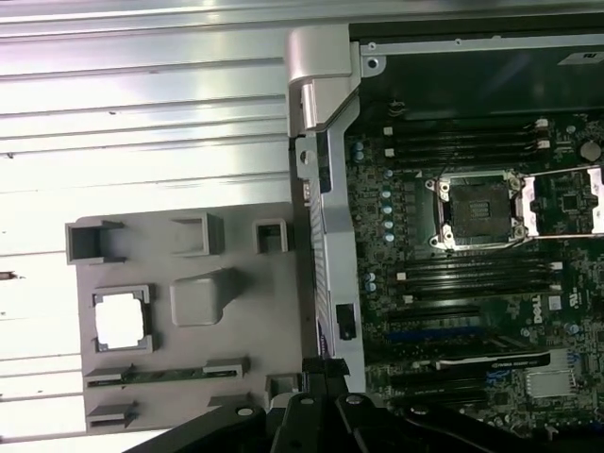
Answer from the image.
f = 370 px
Operator: Depth estimate for the surface at [404, 312], please. (in millimetres)
Robot: 354 millimeters
Operator: Now find how far the surface at [139, 65] is from the surface at [82, 226]. (in millimetres)
Robot: 176 millimeters
Operator: What is the distance between the camera and the surface at [124, 110]? (in millimetres)
Robot: 378 millimeters
Operator: distance from camera to the surface at [552, 142]? (in millimetres)
Robot: 366 millimeters
